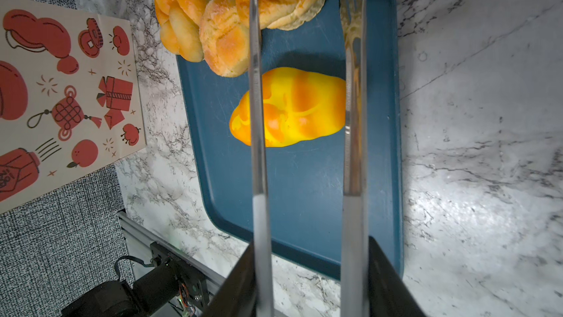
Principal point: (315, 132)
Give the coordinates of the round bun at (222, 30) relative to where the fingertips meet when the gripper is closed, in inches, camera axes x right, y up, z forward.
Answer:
(-3.0, 5.0, 3.7)
